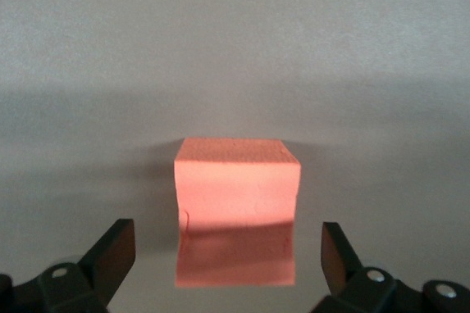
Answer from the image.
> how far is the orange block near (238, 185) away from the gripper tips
4.0 cm.
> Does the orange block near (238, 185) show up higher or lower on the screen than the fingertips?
Higher.
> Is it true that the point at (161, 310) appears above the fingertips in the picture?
No.
